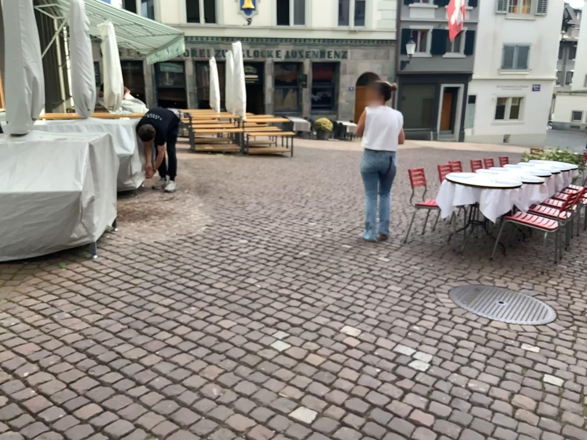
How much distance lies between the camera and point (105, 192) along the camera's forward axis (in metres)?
4.31

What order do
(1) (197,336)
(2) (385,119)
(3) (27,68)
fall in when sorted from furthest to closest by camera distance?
(2) (385,119) → (3) (27,68) → (1) (197,336)

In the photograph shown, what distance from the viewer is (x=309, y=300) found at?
3414mm

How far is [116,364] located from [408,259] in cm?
288

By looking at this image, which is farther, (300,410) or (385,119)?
(385,119)

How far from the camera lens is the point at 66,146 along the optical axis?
3.99 metres

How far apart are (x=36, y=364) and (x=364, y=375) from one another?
1.62 meters

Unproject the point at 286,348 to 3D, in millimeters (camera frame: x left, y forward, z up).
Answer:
(11, 2732, -709)

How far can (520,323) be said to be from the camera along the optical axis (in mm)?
3303

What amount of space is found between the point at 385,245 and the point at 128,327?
2.82 metres

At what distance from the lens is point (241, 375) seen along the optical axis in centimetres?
242

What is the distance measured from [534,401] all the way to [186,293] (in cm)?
216

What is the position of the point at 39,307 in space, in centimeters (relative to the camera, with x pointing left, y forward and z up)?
(154, 304, -54)

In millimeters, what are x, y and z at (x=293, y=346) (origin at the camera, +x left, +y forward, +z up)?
(-27, 2768, -706)

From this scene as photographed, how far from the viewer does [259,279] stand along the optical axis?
372cm

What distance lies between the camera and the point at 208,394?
2254 mm

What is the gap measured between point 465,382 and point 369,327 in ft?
2.29

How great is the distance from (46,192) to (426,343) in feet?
9.09

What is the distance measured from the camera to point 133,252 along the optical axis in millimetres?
4145

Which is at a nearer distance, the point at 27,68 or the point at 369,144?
the point at 27,68

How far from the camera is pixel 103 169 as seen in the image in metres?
4.25

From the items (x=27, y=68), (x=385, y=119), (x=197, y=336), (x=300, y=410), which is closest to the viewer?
(x=300, y=410)
